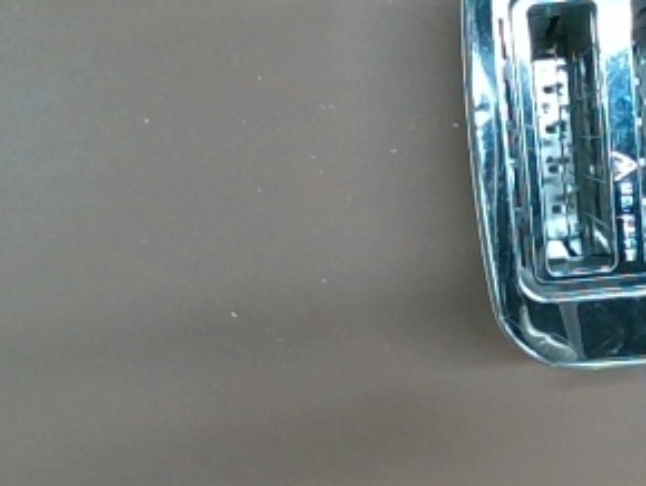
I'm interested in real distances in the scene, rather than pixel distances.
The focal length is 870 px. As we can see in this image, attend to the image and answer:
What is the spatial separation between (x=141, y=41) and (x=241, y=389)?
0.265 meters

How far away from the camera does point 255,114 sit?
0.651 meters

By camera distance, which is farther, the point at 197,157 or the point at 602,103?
the point at 197,157

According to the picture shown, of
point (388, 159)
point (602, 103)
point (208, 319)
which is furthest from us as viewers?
point (208, 319)

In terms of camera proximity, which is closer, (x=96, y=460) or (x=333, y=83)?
(x=333, y=83)

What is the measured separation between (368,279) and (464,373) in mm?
101

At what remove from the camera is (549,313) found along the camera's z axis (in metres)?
0.444

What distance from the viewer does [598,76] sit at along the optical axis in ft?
1.413

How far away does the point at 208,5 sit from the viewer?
0.649m

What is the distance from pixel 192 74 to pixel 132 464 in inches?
11.91

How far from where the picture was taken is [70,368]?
2.302 ft

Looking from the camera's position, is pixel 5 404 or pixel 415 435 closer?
pixel 415 435

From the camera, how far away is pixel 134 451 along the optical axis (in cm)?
69.9

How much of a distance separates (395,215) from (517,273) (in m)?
0.201

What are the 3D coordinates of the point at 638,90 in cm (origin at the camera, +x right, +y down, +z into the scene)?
(16.2, -7.9, 42.9)

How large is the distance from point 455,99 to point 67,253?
0.312 meters

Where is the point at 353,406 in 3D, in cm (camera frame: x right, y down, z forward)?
(2.4, 12.5, 66.0)

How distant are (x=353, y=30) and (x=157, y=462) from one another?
0.362 m

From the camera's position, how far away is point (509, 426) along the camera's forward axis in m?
0.638

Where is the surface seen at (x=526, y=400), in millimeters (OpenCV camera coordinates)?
(153, 119, 633)

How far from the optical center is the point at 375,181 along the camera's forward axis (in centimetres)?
63.8

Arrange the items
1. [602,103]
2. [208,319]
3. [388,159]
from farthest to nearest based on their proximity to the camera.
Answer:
[208,319], [388,159], [602,103]

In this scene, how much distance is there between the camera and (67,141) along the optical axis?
681 mm
